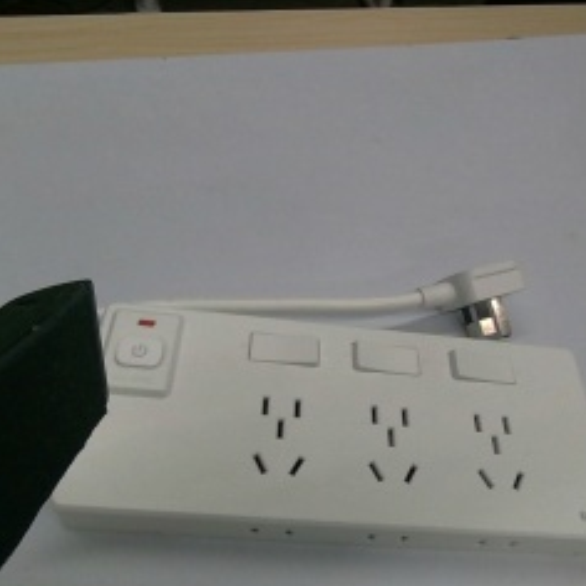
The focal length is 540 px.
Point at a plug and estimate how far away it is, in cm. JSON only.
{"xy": [470, 291], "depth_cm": 25.8}
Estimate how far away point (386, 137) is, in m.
0.366
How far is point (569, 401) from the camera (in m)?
0.237
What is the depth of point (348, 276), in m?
0.291
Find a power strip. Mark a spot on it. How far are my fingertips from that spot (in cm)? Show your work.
Where the fingertips would meet: at (373, 305), depth ≈ 11.2 cm
Power strip: at (291, 430), depth ≈ 20.8 cm
Ahead = object depth − fingertip depth = 20.8 − 11.2 = 9.6 cm
Right of the fingertips ≈ -2.3 cm
Down from the fingertips ≈ 5.0 cm
Distance = √(ahead² + right² + down²) = √(9.6² + (-2.3)² + 5.0²) = 11.1 cm
